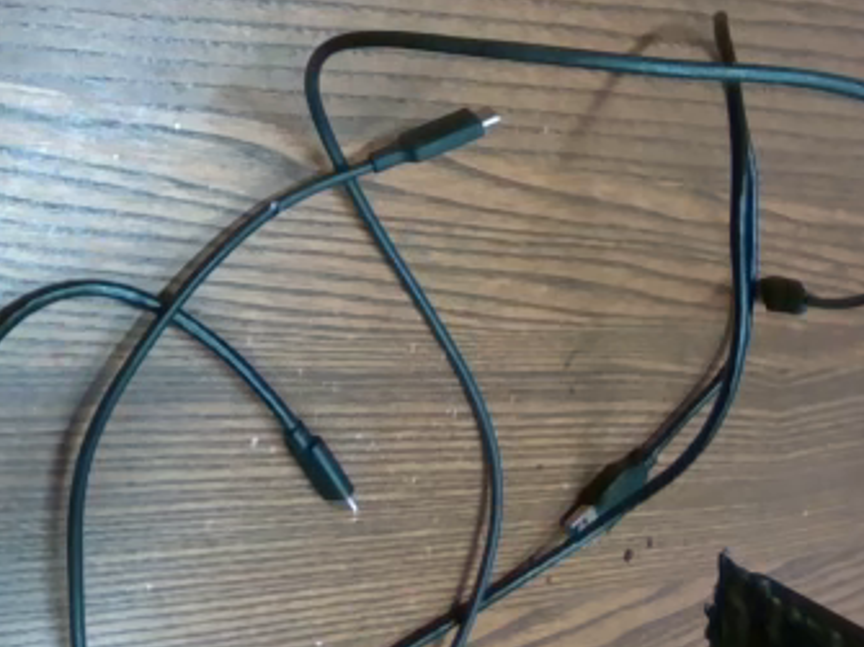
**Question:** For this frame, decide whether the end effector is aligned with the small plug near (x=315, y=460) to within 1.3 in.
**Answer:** No.

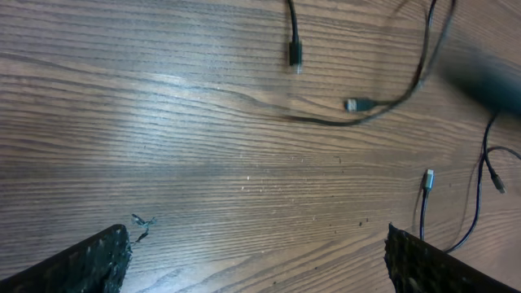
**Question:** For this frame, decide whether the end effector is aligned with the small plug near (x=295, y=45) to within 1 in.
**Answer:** No.

